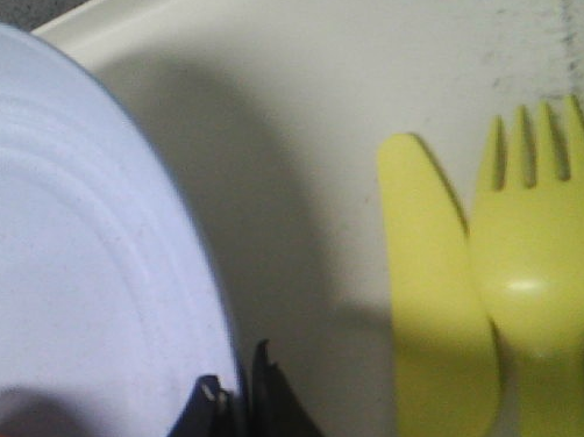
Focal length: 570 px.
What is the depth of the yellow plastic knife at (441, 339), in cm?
12.0
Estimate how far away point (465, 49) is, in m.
0.14
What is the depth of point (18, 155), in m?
0.17
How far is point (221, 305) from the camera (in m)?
0.11
